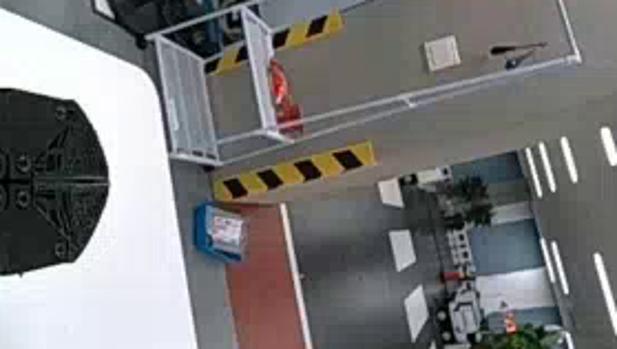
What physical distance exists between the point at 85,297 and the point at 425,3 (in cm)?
195.1

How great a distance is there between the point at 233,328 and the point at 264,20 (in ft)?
4.87

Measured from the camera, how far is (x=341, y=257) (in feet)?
13.78

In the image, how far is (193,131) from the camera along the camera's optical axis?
214.0 cm

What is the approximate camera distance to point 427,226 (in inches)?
414.00

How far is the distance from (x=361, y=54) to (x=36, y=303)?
190.6cm

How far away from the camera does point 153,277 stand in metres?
0.53

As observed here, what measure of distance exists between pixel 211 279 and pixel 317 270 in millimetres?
1509

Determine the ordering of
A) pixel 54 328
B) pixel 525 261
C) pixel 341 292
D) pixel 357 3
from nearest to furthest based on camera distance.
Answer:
pixel 54 328, pixel 357 3, pixel 341 292, pixel 525 261

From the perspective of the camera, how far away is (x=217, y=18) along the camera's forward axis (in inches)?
94.69

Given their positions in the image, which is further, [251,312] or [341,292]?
[341,292]

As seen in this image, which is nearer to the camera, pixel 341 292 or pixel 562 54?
pixel 562 54

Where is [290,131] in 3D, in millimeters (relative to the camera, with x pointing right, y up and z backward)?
(-81, 183, -2054)

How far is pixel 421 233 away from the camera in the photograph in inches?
375.32

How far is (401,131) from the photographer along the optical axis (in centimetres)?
202.5

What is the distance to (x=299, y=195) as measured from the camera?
2799 millimetres

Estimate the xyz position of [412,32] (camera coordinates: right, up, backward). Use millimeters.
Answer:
(430, 598, -2060)

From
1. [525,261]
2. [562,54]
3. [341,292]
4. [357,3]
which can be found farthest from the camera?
[525,261]

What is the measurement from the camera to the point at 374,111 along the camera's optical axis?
204.8 cm

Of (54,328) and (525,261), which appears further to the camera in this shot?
(525,261)

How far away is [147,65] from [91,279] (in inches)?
68.99

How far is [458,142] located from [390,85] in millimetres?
375

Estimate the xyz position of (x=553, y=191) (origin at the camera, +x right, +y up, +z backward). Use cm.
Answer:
(477.2, -33.1, -976.5)
